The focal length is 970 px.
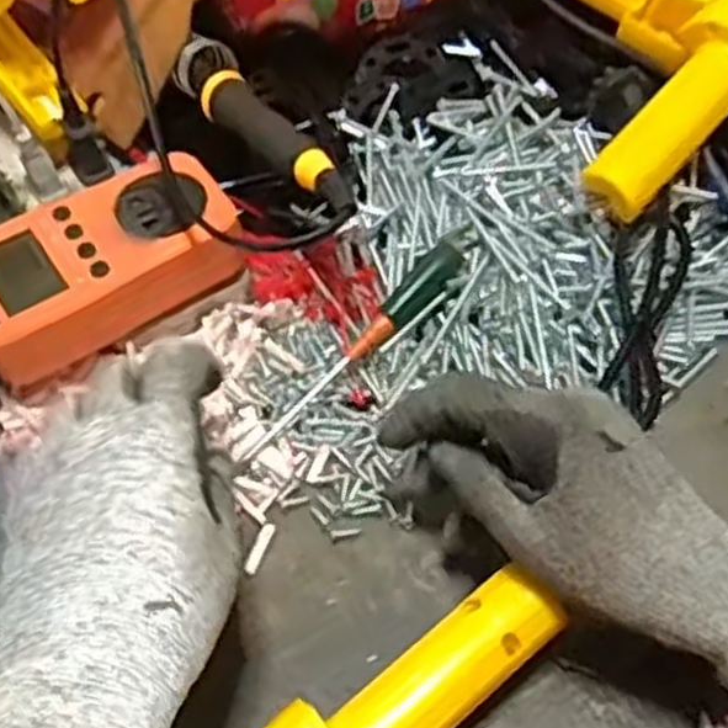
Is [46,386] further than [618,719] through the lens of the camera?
Yes

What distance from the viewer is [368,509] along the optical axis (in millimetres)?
430

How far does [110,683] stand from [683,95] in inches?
15.08

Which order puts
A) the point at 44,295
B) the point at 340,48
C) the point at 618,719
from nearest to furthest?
the point at 618,719 → the point at 44,295 → the point at 340,48

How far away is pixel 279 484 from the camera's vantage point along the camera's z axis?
437 mm

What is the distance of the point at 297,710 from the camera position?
0.33 m

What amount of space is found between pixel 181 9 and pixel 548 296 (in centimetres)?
23.4

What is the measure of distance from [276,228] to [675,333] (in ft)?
0.69

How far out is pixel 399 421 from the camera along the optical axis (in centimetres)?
37.7

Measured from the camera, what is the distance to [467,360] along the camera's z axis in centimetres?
46.6

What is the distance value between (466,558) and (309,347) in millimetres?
132

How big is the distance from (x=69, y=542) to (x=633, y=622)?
19.0 centimetres

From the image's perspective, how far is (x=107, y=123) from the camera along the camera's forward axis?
1.720 feet

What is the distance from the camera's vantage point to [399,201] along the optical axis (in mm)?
509

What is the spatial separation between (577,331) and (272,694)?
0.726 feet

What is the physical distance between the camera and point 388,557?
16.42 inches

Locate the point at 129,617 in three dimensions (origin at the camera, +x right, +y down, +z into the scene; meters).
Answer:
(-0.069, 0.076, 0.280)

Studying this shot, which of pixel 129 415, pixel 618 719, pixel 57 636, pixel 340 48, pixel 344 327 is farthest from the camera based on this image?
pixel 340 48

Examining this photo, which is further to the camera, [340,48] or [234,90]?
[340,48]

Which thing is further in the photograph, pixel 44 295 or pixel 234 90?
pixel 234 90

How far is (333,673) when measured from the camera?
38.7 cm

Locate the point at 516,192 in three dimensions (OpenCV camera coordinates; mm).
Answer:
(77, -83, 500)

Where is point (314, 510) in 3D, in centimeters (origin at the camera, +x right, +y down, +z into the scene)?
(-2.2, 6.7, 43.1)
